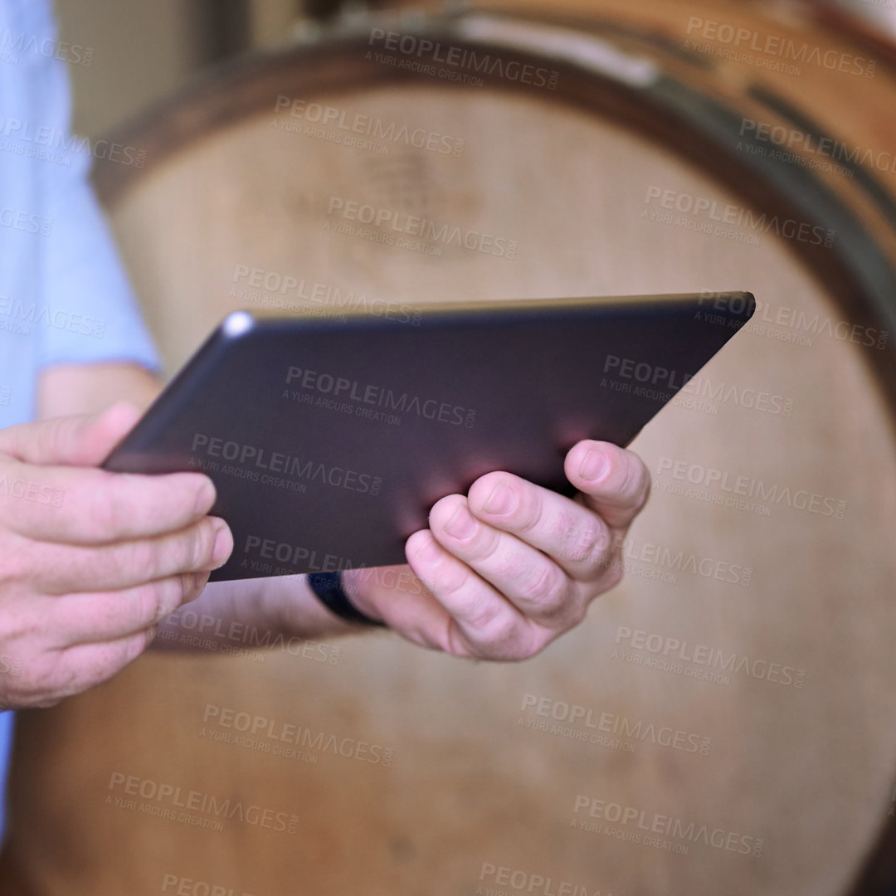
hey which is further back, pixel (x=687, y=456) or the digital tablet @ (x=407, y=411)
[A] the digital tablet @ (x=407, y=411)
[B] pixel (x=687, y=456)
B
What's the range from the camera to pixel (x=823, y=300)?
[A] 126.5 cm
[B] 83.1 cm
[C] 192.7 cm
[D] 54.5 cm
D
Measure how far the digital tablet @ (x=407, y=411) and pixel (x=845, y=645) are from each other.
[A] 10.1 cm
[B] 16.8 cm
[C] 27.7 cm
C
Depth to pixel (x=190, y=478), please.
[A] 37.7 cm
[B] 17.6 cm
A
